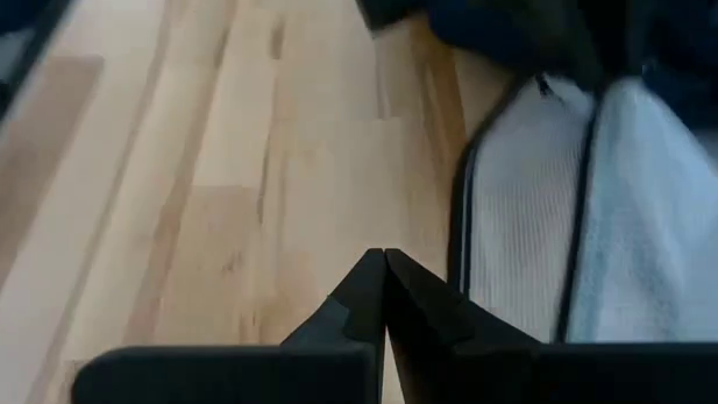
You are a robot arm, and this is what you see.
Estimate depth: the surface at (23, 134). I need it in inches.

9.9 inches

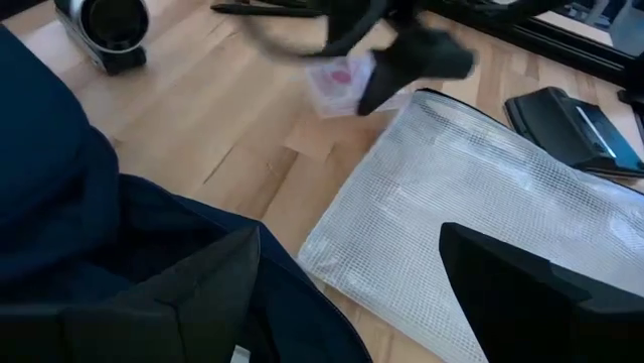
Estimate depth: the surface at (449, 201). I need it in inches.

12.0 inches

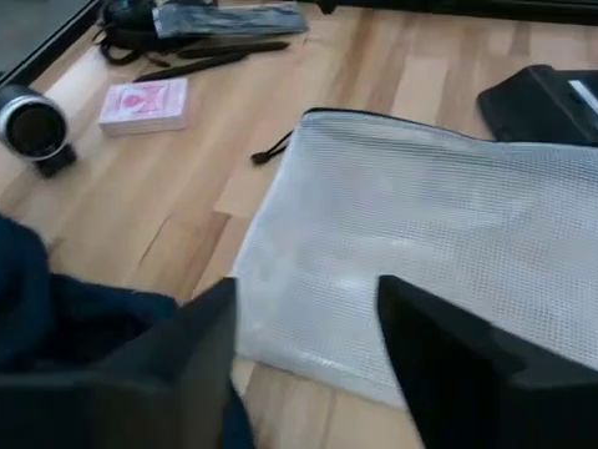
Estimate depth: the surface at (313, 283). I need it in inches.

12.4 inches

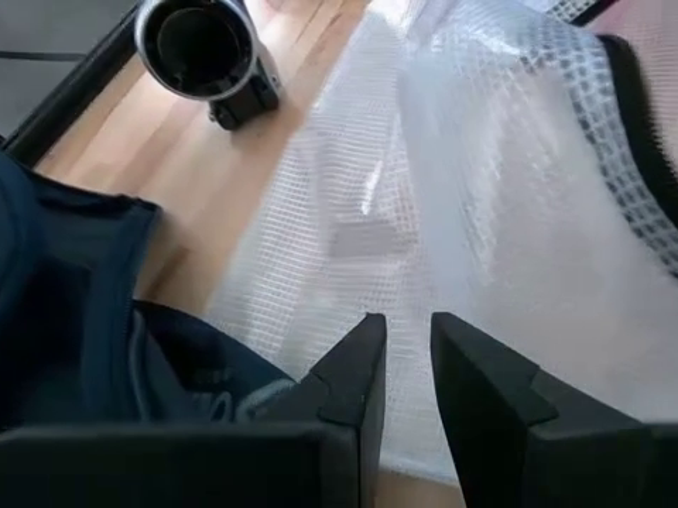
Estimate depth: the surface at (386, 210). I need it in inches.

8.6 inches

